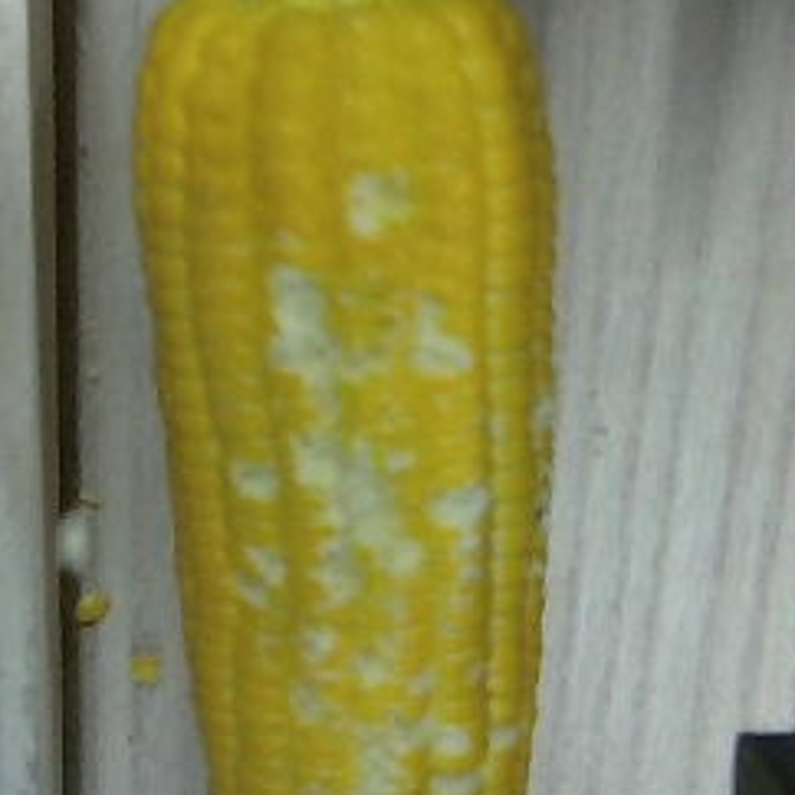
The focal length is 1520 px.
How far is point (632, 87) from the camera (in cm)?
22.4
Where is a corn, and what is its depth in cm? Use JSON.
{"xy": [340, 152], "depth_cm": 17.8}
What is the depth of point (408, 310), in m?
0.182
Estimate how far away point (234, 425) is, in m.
0.193
